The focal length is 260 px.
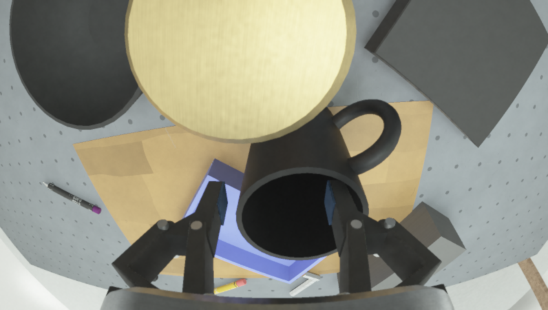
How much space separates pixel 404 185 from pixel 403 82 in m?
0.104

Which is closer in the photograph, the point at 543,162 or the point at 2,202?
the point at 543,162

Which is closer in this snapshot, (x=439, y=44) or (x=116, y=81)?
(x=439, y=44)

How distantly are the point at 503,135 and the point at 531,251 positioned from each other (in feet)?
1.315

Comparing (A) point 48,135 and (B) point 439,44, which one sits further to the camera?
(A) point 48,135

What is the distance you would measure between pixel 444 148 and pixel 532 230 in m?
0.349

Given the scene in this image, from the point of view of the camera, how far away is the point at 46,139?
0.708ft

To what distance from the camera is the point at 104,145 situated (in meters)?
0.216

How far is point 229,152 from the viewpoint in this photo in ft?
0.707

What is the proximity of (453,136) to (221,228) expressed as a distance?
251 mm

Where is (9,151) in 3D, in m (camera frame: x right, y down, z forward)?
(-0.378, -0.005, 0.228)

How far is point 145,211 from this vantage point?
26.1 centimetres

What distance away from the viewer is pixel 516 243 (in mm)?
298

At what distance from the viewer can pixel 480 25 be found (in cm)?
12.5

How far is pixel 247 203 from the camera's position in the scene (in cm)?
14.4

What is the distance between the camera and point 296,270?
0.275 meters

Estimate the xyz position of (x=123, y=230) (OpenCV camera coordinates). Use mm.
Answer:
(-193, 97, 283)
